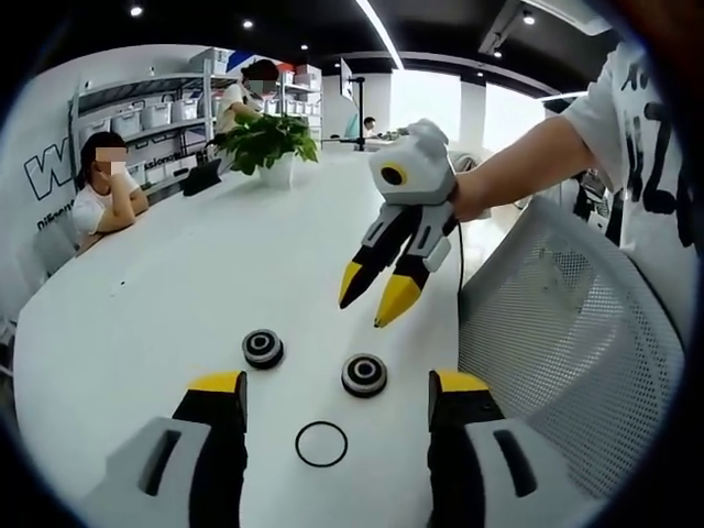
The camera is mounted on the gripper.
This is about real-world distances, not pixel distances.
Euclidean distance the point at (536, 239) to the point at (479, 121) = 543 centimeters
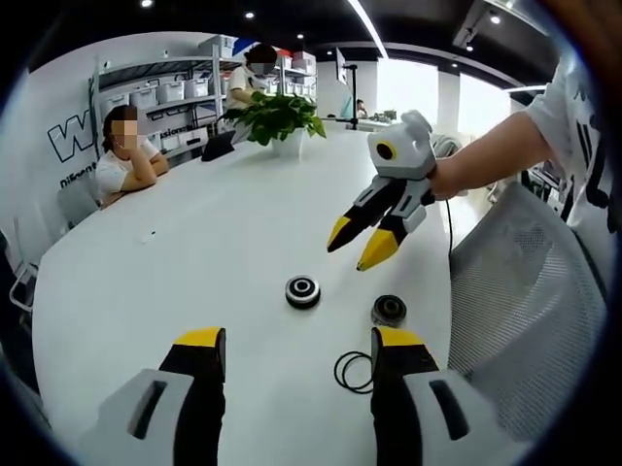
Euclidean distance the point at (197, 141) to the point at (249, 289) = 238 centimeters
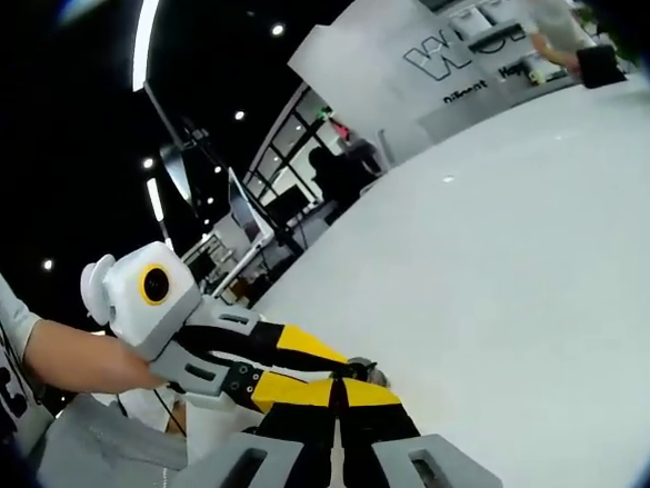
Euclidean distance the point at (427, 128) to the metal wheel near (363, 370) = 239 centimeters
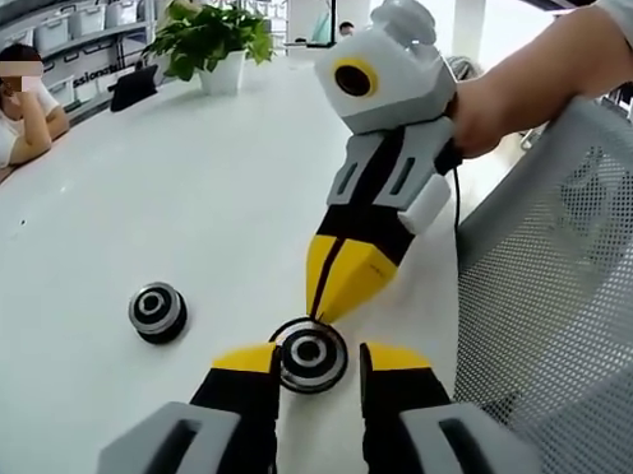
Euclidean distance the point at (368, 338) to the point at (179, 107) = 71 centimeters
